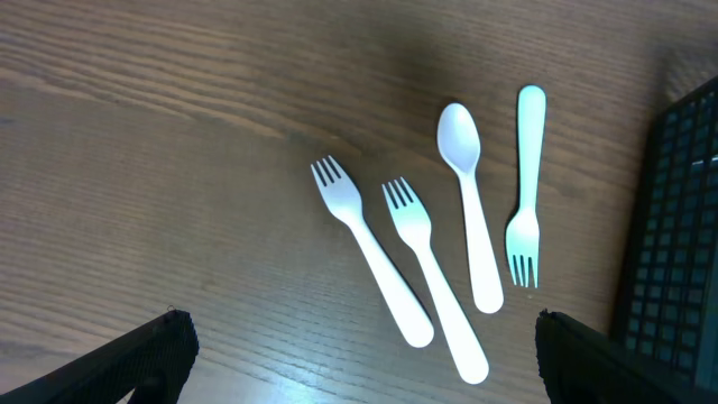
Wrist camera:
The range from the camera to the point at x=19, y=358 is 26.1cm.
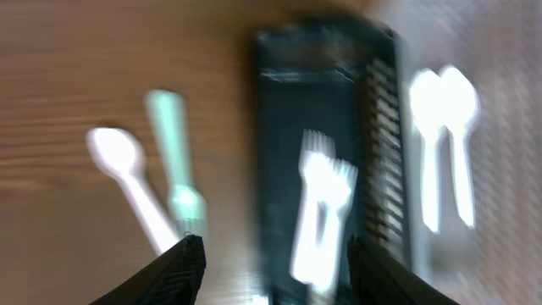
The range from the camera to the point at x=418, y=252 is 30.6cm.
